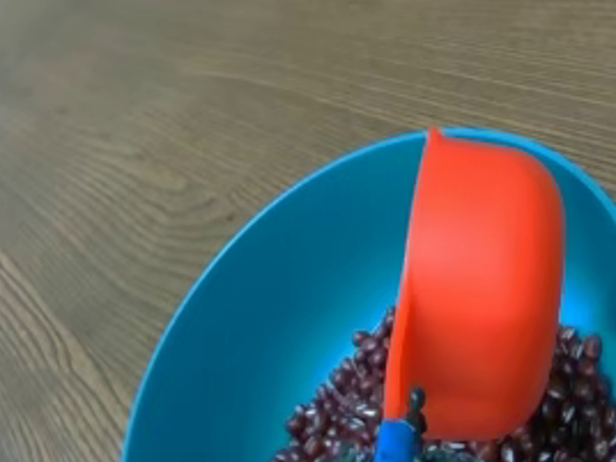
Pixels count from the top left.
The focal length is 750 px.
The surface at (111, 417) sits 42.9 centimetres from the camera.
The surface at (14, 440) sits 46.9 centimetres from the camera.
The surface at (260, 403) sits 28.1 centimetres from the camera.
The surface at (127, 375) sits 44.2 centimetres from the camera.
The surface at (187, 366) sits 26.7 centimetres from the camera.
